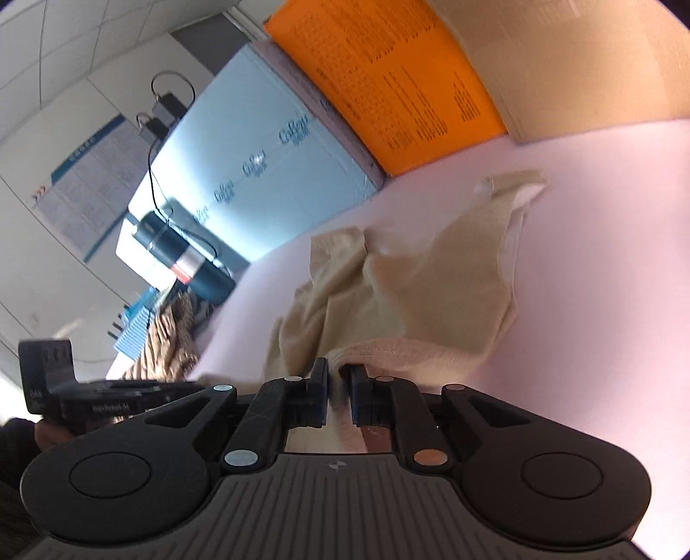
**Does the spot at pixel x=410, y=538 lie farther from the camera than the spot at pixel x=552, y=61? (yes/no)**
no

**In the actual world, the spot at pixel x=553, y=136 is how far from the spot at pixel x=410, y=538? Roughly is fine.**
35 centimetres

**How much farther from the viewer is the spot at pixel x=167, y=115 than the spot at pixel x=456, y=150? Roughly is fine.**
13 centimetres

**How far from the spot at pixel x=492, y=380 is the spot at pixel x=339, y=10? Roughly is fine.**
39 centimetres

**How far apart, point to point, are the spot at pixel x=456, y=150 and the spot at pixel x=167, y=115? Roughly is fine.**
51 centimetres

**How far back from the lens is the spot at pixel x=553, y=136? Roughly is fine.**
25 centimetres

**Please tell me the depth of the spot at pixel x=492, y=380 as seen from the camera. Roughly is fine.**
16 centimetres

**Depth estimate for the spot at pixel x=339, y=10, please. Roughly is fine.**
26 centimetres

